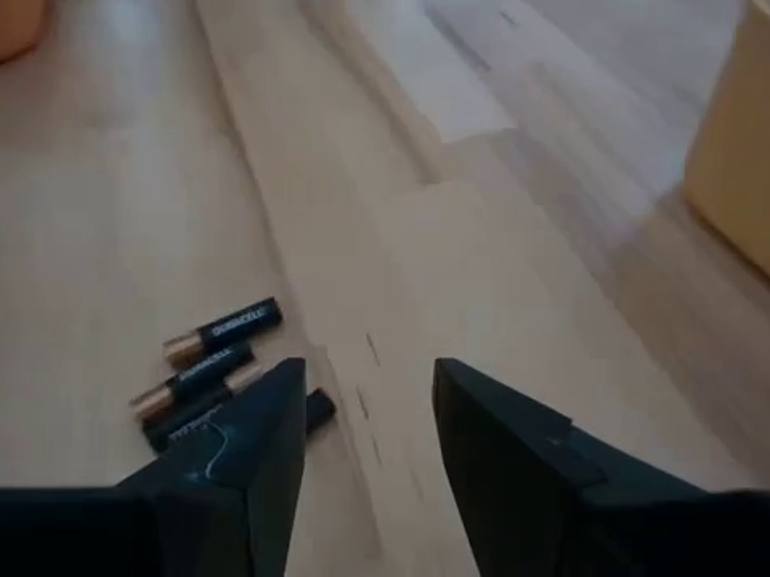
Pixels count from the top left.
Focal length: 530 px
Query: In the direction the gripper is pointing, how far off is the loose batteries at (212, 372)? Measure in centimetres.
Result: 5.7 centimetres.
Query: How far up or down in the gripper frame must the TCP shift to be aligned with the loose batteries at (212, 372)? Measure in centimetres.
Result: Down 3.0 centimetres.
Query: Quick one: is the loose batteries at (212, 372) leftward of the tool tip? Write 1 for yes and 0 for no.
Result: 1
